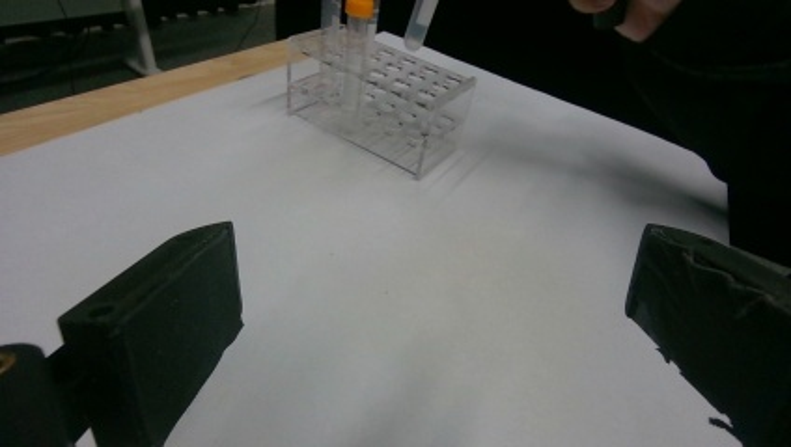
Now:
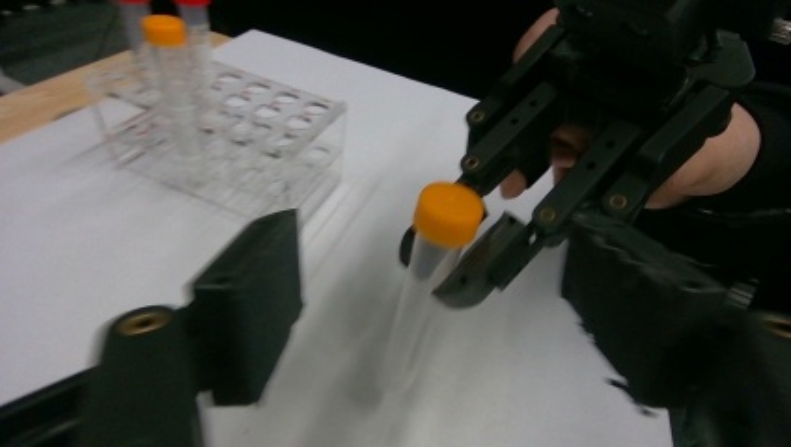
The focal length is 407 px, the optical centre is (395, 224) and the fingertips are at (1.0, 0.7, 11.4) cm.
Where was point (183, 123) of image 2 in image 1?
[353, 79]
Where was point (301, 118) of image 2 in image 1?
[440, 85]
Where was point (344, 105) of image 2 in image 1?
[474, 80]
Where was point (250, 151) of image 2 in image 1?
[404, 101]
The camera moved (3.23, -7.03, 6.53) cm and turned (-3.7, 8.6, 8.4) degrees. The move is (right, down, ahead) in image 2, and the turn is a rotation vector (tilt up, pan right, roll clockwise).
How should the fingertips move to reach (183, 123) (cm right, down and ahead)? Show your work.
Match in image 1: (353, 79)
Lens distortion: small
With the camera's turn undone = (353, 79) rotated by (3.7, -8.6, -8.4) degrees = (264, 56)
Shift in x = 264 − 183 = 81 px
Pixels from centre = 264 − 395 = -131 px
Depth = (focal length × move right − pixels from centre × move ahead) / shift = (407 × 3.23 − (-131) × 6.53) / 81 = (1314.61 − (-855.43)) / 81 = 2170.04 / 81 = 26.8 cm
Right of the camera = (x − centre x) × depth / focal length = (183 − 395) × 26.8 / 407 = -14.0 cm
Down from the camera = (y − centre y) × depth / focal length = (123 − 224) × 26.8 / 407 = -6.7 cm
From the fingertips = (right, down, depth) − fingertips = (-14.0, -6.7, 26.8) − (1.0, 0.7, 11.4) = (-15.0, -7.4, 15.4) cm
Between the fingers? no
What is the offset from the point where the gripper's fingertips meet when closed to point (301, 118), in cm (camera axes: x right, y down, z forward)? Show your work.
Match in image 1: (440, 85)
Lens distortion: small
With the camera's turn undone = (440, 85) rotated by (3.7, -8.6, -8.4) degrees = (356, 55)
Shift in y = 55 − 118 = -63 px
Pixels from centre = 55 − 224 = -169 px
Depth = (focal length × move down − pixels from centre × move ahead) / shift = (407 × (-7.03) − (-169) × 6.53) / (-63) = (-2861.21 − (-1103.57)) / (-63) = -1757.64 / (-63) = 27.9 cm
Right of the camera = (x − centre x) × depth / focal length = (301 − 395) × 27.9 / 407 = -6.4 cm
Down from the camera = (y − centre y) × depth / focal length = (118 − 224) × 27.9 / 407 = -7.3 cm
From the fingertips = (right, down, depth) − fingertips = (-6.4, -7.3, 27.9) − (1.0, 0.7, 11.4) = (-7.4, -8.0, 16.5) cm
Between the fingers? no
